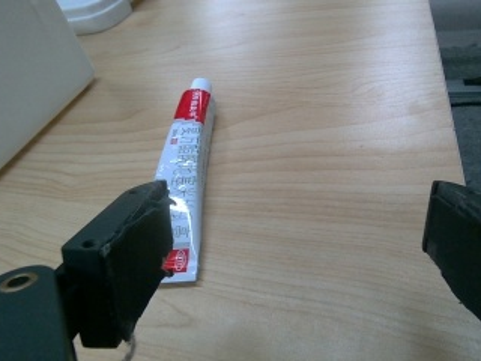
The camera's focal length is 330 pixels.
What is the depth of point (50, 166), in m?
0.208
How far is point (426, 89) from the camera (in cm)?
19.2
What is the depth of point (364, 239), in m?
0.132
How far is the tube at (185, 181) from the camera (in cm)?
16.2
